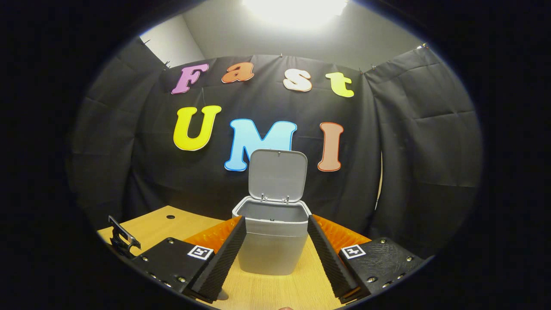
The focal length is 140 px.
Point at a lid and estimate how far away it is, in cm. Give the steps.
Position in the image: (276, 166)
Opposite edges: (249, 173), (305, 177)
Size in the image = sqrt((305 - 249)^2 + (177 - 173)^2) = 56 px
Actual size: about 19.1 cm
Depth = focal length * actual size / size in the image = 140 * 19.1 / 56 = 47.8 cm
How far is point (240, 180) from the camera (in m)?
0.67
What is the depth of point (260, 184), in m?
0.45
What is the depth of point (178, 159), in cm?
64.4
